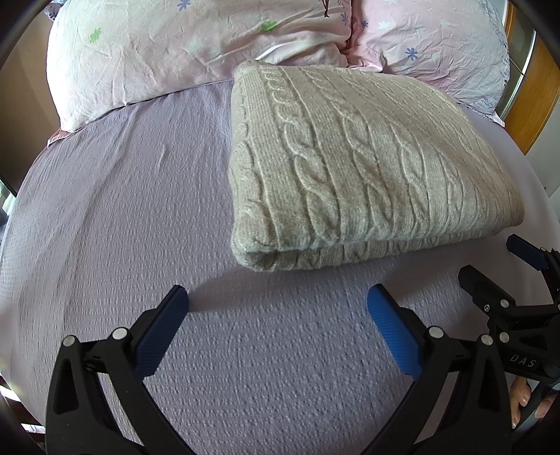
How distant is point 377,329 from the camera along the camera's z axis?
98mm

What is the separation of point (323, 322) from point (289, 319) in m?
0.018

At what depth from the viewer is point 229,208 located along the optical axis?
13.5 cm

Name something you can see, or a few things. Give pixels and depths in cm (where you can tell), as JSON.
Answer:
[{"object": "lilac bed sheet", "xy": [122, 209], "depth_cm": 13.4}, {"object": "beige cable-knit sweater", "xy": [368, 164]}]

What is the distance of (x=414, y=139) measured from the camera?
0.093m

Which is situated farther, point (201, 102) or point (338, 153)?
point (201, 102)

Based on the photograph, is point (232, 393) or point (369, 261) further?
point (369, 261)

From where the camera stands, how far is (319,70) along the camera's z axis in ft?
0.448

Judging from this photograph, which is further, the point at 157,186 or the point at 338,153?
the point at 157,186

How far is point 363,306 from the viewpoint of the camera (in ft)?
0.346

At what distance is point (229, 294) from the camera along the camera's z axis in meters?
0.109

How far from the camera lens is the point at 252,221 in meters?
0.082

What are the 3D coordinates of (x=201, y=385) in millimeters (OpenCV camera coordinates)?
(-40, 81, 84)

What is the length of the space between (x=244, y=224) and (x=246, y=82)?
0.379 feet

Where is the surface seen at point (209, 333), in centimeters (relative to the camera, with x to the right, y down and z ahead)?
(-3.6, 5.4, 9.8)

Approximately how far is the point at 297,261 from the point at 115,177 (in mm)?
176

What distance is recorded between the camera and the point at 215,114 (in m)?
0.190

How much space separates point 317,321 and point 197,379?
7.1cm
